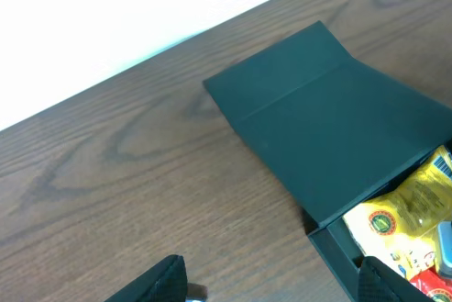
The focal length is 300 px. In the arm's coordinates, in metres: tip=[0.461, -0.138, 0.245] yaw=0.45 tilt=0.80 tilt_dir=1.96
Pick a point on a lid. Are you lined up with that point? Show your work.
Lid: at (337, 127)
Spot straight below the gripper: (256, 271)
Error right in the picture ≈ 0.090 m
Error up in the picture ≈ 0.157 m
Picture right, in the arm's axes = (cos(yaw), sin(yaw)) = (cos(0.45), sin(0.45)) = (0.900, 0.435)
Picture up, in the arm's axes = (-sin(yaw), cos(yaw)) = (-0.435, 0.900)
Move = error right · picture right + error up · picture up = 0.090 · (0.900, 0.435) + 0.157 · (-0.435, 0.900) = (0.013, 0.180) m
Target = tip + move = (0.461, -0.138) + (0.013, 0.180) = (0.474, 0.042) m
Distance to move = √(0.013² + 0.180²) = 0.180 m
Lined up (within 0.02 m)? 0.180 ≥ 0.02, so no
